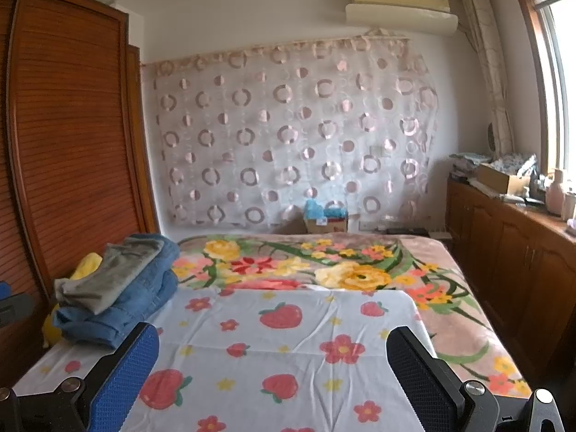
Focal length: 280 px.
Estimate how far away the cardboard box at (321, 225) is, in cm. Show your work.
Physical size: about 29.8 cm
Opposite edges: (306, 226), (347, 225)
Size in pixels = sqrt((347 - 306)^2 + (226 - 225)^2) = 41 px
Depth = focal length * physical size / size in pixels = 280 * 29.8 / 41 = 203.5 cm
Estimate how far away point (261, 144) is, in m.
2.090
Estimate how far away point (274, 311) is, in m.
0.525
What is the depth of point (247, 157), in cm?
214.3
